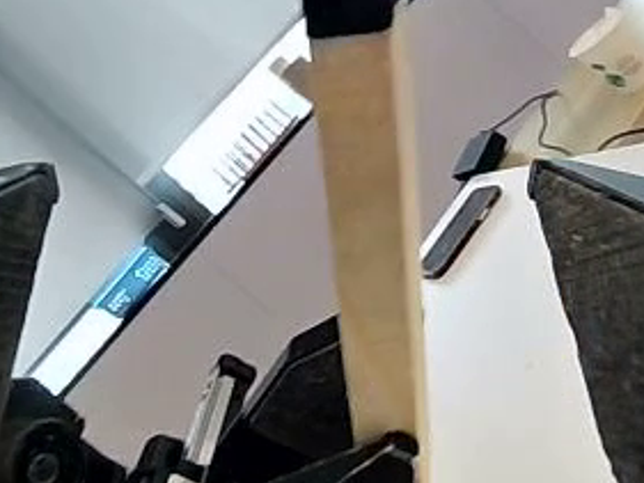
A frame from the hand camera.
Compared with the spot at (567, 232), is the spot at (223, 429) closer to the camera?
[1] No
[2] Yes
1
In terms of depth, which comes first from the camera: the spot at (335, 129) or the spot at (631, 113)?
[1] the spot at (631, 113)
[2] the spot at (335, 129)
2
How far is the spot at (415, 410) from where the picture was taken?
[1] 124 mm
[2] 33 mm
[3] 64 mm
1
